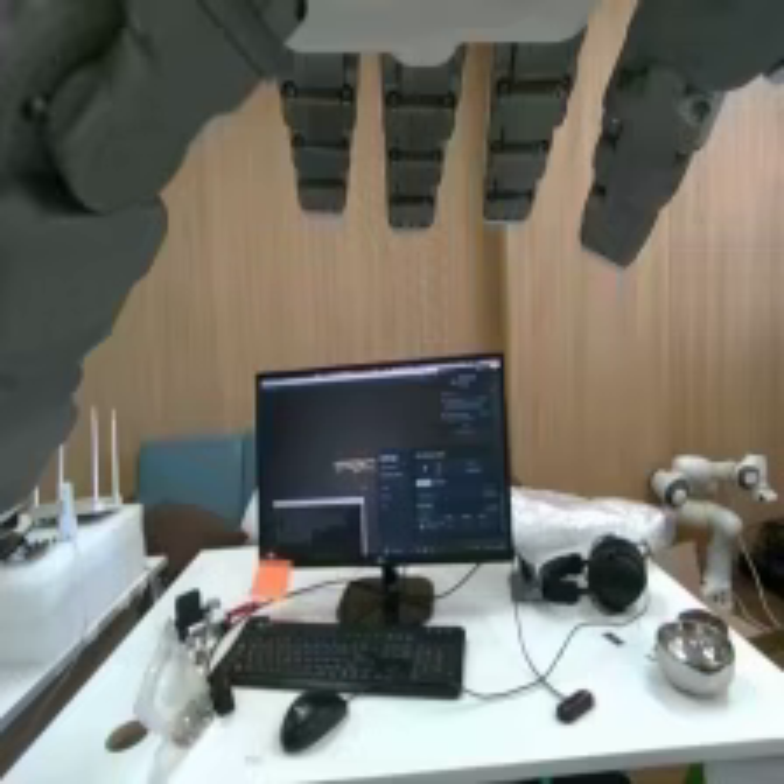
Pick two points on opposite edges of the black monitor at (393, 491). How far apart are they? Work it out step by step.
Real span ≈ 52.5 cm
Endpoints: (261, 497), (506, 486)
Apparent span = sqrt((506 - 261)^2 + (497 - 486)^2) = 245 px
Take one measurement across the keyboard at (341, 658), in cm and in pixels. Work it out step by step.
Real span ≈ 44.1 cm
Endpoints: (226, 655), (463, 663)
Apparent span = sqrt((463 - 226)^2 + (663 - 655)^2) = 237 px
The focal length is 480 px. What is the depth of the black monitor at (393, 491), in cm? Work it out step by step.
Depth = focal length * real span / apparent span = 480 * 52.5 / 245 = 102.9 cm
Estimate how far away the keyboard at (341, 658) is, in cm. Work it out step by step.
Depth = focal length * real span / apparent span = 480 * 44.1 / 237 = 89.3 cm
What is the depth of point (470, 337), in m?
2.77
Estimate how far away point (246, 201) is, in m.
2.70
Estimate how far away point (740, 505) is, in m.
2.79
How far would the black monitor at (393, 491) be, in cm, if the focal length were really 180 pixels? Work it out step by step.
Depth = focal length * real span / apparent span = 180 * 52.5 / 245 = 38.6 cm
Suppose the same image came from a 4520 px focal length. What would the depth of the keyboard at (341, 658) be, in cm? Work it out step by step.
Depth = focal length * real span / apparent span = 4520 * 44.1 / 237 = 841.1 cm
